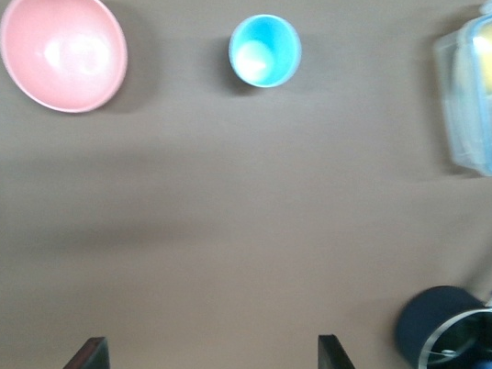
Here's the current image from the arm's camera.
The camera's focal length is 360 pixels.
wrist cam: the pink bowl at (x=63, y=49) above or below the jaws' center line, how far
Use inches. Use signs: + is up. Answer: +8.9
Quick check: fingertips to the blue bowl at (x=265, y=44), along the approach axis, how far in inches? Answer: 12.8
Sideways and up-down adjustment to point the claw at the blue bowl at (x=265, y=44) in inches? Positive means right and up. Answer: [+2.0, +9.4]
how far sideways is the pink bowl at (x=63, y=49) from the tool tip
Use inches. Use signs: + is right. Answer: -8.0
